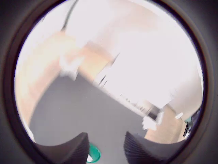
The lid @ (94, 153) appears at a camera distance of 8.1 inches.
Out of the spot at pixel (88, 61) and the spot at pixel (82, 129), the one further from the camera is the spot at pixel (88, 61).
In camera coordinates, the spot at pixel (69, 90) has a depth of 11.3 inches.
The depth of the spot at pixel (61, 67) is 12.3 inches.
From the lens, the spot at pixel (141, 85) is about 15.3 inches away.
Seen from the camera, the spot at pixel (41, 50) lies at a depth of 12.1 inches.
